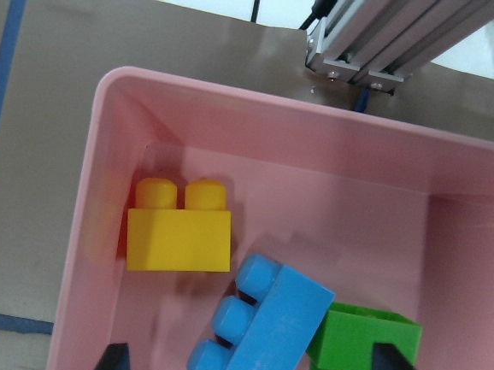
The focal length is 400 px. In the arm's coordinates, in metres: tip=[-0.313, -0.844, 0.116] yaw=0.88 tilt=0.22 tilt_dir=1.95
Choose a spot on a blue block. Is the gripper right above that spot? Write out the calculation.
Blue block: at (270, 332)
Where the gripper would land: (229, 310)
Gap right in the picture ≈ 0.025 m
Gap up in the picture ≈ -0.013 m
Picture right, in the arm's axes = (cos(yaw), sin(yaw)) = (cos(0.88), sin(0.88)) = (0.637, 0.771)
Picture up, in the arm's axes = (-sin(yaw), cos(yaw)) = (-0.771, 0.637)
Move = gap right · picture right + gap up · picture up = 0.025 · (0.637, 0.771) + (-0.013) · (-0.771, 0.637) = (0.026, 0.011) m
Goal = tip + move = (-0.313, -0.844) + (0.026, 0.011) = (-0.287, -0.833) m
Distance to move = √(0.026² + 0.011²) = 0.028 m
Lined up (within 0.02 m)? 0.028 ≥ 0.02, so no
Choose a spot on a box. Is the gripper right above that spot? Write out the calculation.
Box: at (375, 205)
Where the gripper would land: (229, 310)
Gap right in the picture ≈ 0.112 m
Gap up in the picture ≈ 0.067 m
Picture right, in the arm's axes = (cos(yaw), sin(yaw)) = (cos(0.88), sin(0.88)) = (0.637, 0.771)
Picture up, in the arm's axes = (-sin(yaw), cos(yaw)) = (-0.771, 0.637)
Move = gap right · picture right + gap up · picture up = 0.112 · (0.637, 0.771) + 0.067 · (-0.771, 0.637) = (0.020, 0.129) m
Goal = tip + move = (-0.313, -0.844) + (0.020, 0.129) = (-0.293, -0.715) m
Distance to move = √(0.020² + 0.129²) = 0.131 m
Lined up (within 0.02 m)? 0.131 ≥ 0.02, so no
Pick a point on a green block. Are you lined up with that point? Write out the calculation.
Green block: at (341, 346)
Where the gripper would land: (229, 310)
Gap right in the picture ≈ 0.069 m
Gap up in the picture ≈ -0.024 m
Picture right, in the arm's axes = (cos(yaw), sin(yaw)) = (cos(0.88), sin(0.88)) = (0.637, 0.771)
Picture up, in the arm's axes = (-sin(yaw), cos(yaw)) = (-0.771, 0.637)
Move = gap right · picture right + gap up · picture up = 0.069 · (0.637, 0.771) + (-0.024) · (-0.771, 0.637) = (0.062, 0.038) m
Goal = tip + move = (-0.313, -0.844) + (0.062, 0.038) = (-0.251, -0.806) m
Distance to move = √(0.062² + 0.038²) = 0.073 m
Lined up (within 0.02 m)? 0.073 ≥ 0.02, so no
